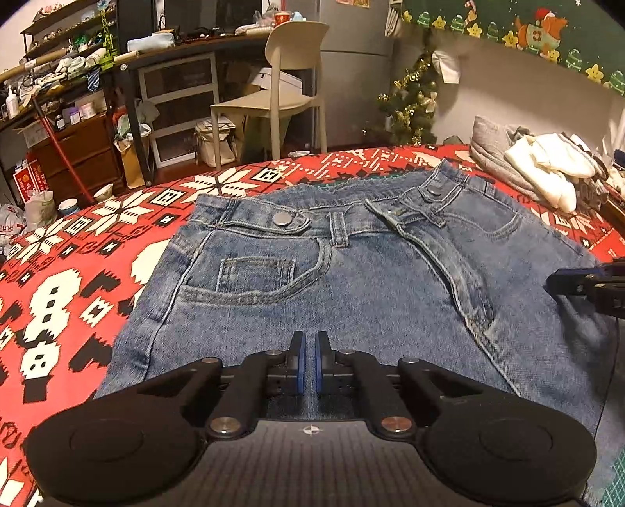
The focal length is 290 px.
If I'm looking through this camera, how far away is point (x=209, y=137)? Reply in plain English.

It's about 138.1 cm away.

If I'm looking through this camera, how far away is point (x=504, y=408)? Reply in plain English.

It's about 5.6 cm away.

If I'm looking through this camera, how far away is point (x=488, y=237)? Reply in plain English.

It's about 24.4 cm away.

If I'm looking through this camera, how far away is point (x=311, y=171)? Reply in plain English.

It's about 36.0 cm away.

